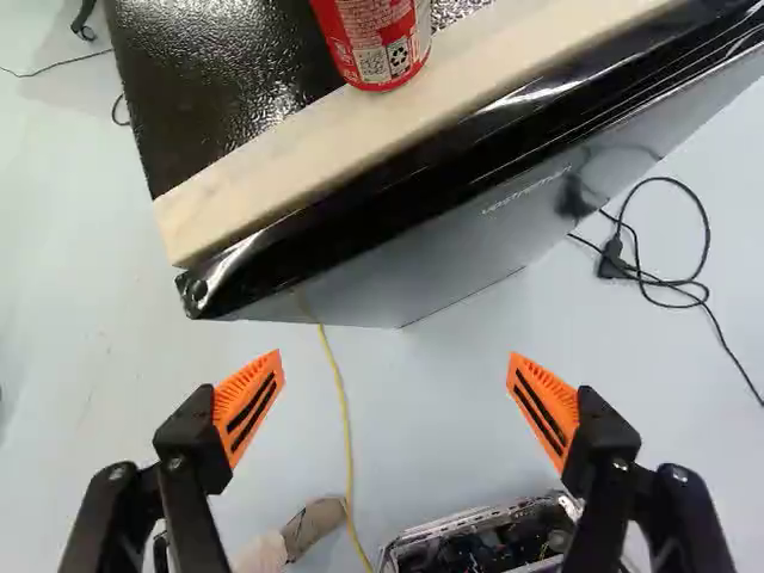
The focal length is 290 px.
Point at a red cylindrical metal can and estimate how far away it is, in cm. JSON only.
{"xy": [376, 35], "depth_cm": 13.2}
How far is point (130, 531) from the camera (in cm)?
9.9
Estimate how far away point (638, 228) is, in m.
0.873
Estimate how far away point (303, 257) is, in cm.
18.4
